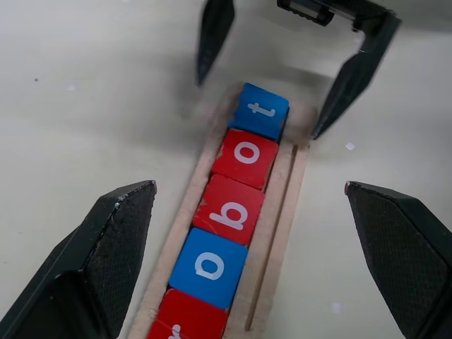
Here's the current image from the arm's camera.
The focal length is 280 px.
Operator: Does the width of the red block near (x=228, y=211) exceed 70 mm? Return a boolean.
Robot: False
Operator: Find the depth of the red block near (x=228, y=211). Measure in millimetres. Reply in plain English.
Robot: That's 152 mm.
